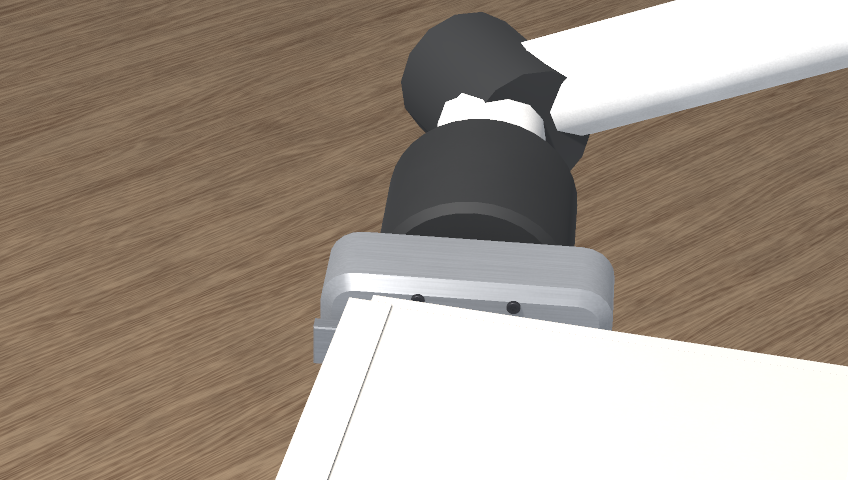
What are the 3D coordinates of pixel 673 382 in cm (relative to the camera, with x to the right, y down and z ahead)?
(5.2, 3.0, 47.3)

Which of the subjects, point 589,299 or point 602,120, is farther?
point 602,120

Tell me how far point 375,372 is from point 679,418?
2.50 inches

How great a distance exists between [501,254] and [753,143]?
2326mm

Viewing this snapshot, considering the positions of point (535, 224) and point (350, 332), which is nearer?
point (350, 332)

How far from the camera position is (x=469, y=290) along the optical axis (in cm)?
79.5

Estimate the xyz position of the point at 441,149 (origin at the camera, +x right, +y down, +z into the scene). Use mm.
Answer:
(7, -34, 853)

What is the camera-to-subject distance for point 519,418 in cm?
45.6

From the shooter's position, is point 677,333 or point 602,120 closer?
point 602,120

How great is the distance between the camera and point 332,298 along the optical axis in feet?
2.628

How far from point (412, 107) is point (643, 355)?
484mm

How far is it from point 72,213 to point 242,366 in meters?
0.403

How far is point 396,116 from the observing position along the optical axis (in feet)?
10.108

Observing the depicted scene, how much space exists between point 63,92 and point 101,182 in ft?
0.891

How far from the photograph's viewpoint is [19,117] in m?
2.989

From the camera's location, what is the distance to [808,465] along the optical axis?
44.9 cm

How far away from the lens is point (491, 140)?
853mm

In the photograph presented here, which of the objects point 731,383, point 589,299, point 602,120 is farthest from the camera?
point 602,120

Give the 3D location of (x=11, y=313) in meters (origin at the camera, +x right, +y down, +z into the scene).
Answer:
(-0.467, 0.083, 2.545)

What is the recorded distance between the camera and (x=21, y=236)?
8.872ft

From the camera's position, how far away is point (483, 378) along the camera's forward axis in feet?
1.537

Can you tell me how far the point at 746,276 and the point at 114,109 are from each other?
887 millimetres

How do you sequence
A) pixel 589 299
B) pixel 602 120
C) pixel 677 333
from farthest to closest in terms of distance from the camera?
pixel 677 333
pixel 602 120
pixel 589 299
